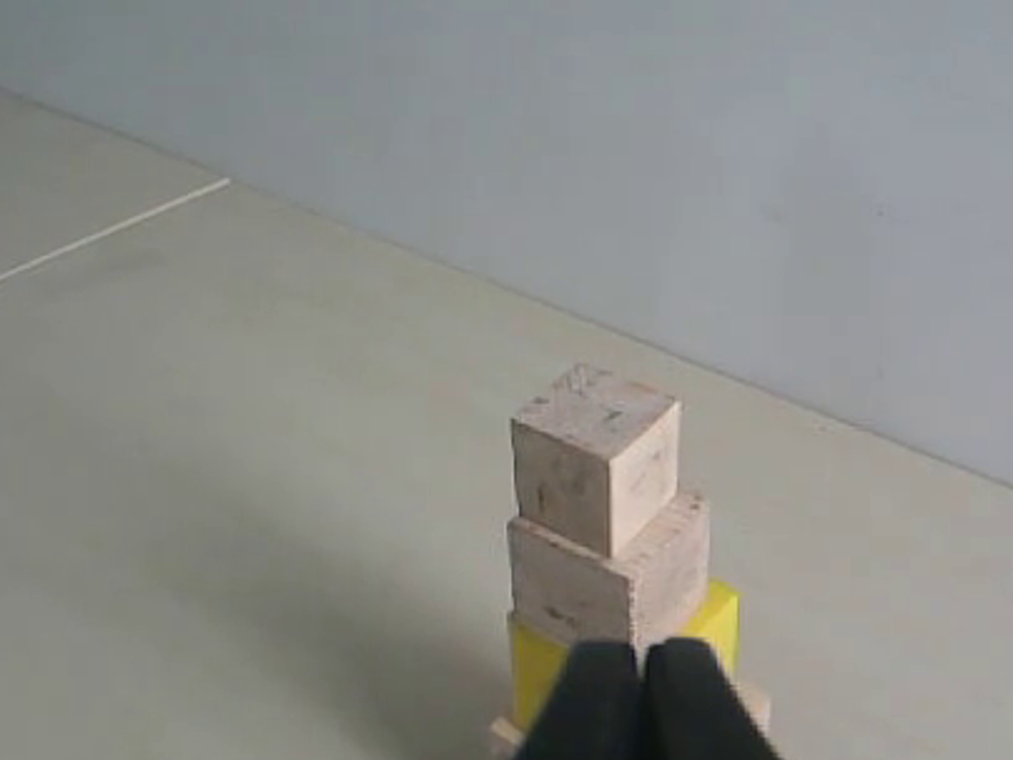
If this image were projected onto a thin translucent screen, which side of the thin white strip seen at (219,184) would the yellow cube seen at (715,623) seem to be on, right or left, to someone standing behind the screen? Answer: left
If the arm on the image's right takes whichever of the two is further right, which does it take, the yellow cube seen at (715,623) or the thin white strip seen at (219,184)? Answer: the yellow cube
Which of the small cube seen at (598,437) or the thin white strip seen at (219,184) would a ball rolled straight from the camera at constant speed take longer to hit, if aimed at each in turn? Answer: the thin white strip
